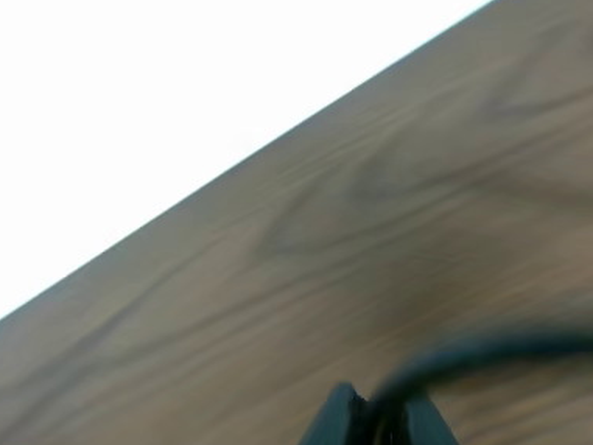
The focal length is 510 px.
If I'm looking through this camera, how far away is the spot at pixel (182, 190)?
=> 0.473 m
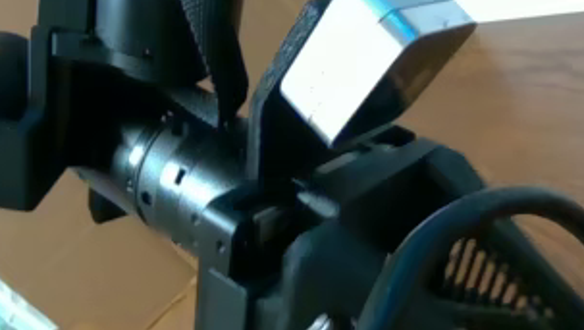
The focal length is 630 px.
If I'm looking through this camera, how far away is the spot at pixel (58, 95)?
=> 0.235 m
